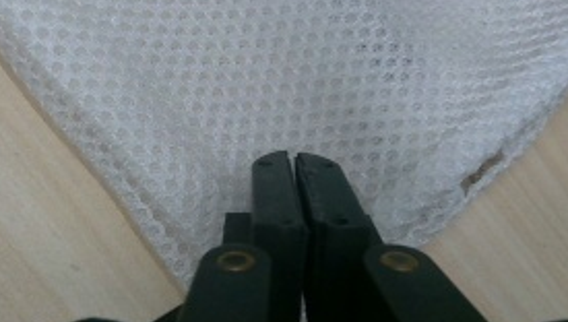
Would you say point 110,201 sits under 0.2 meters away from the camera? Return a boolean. true
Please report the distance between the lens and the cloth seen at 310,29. 0.114 meters
